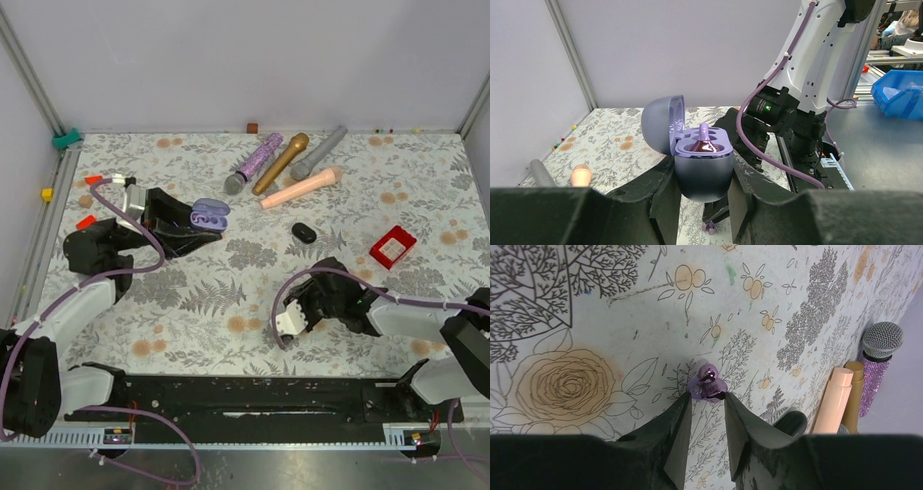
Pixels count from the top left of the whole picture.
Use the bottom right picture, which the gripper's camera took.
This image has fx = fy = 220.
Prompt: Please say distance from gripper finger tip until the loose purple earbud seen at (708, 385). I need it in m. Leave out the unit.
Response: 0.010

